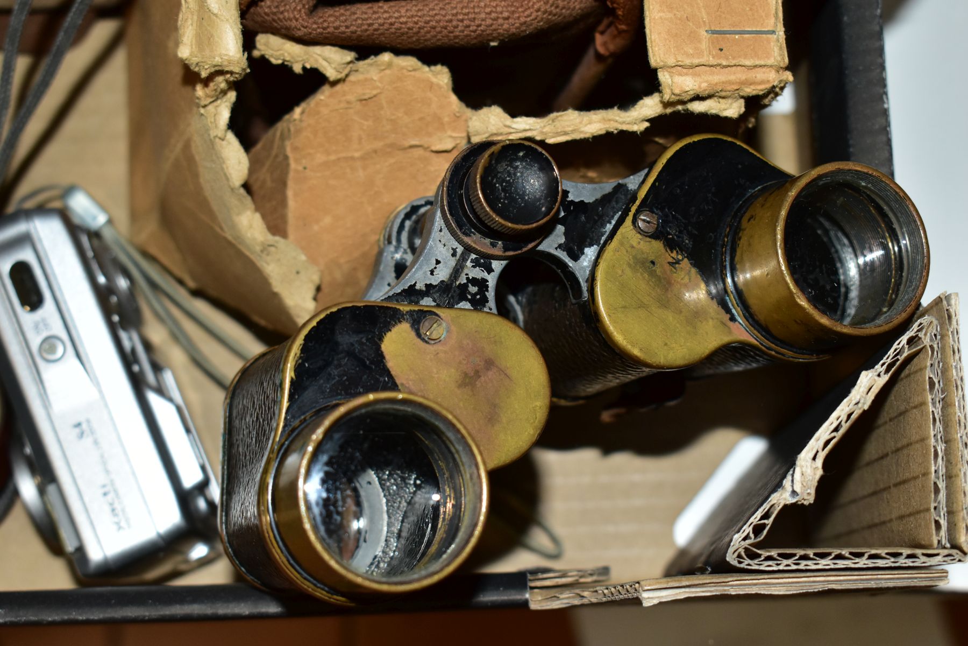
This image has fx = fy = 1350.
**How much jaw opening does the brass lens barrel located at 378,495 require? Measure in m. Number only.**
0.039

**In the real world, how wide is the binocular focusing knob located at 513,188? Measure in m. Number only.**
0.020

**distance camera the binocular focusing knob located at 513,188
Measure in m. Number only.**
0.284

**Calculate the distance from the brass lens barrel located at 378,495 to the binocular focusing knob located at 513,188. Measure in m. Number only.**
0.070

